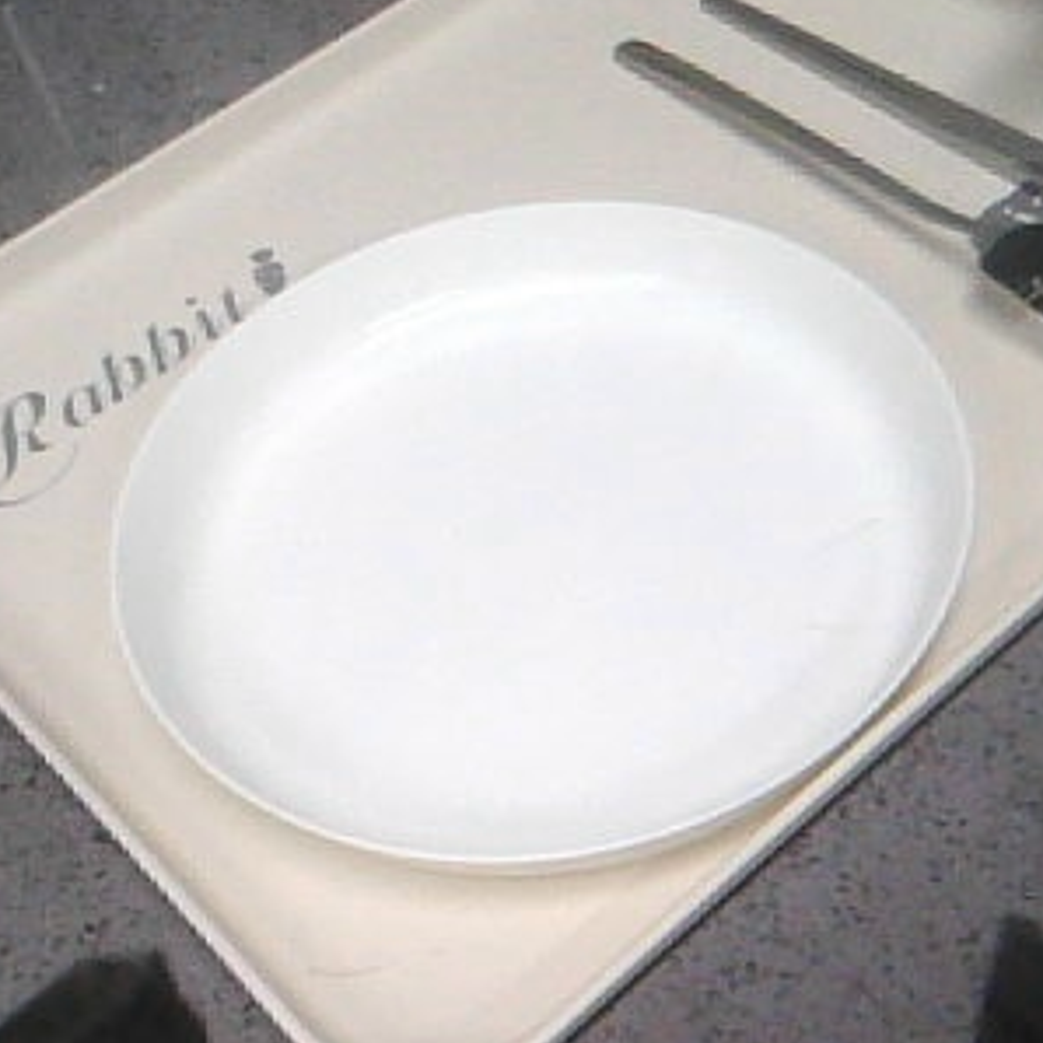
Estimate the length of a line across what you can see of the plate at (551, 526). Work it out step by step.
Physical span ~ 18.1 cm
Opposite edges: (117, 537), (967, 537)
Apparent span = 967 - 117 = 850 px
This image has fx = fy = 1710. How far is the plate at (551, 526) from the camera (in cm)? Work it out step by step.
Depth = focal length * physical span / apparent span = 1710 * 18.1 / 850 = 36.4 cm
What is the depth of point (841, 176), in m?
0.442
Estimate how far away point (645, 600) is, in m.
0.365
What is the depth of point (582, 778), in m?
0.340
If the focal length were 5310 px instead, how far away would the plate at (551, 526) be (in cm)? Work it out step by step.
Depth = focal length * physical span / apparent span = 5310 * 18.1 / 850 = 113.1 cm
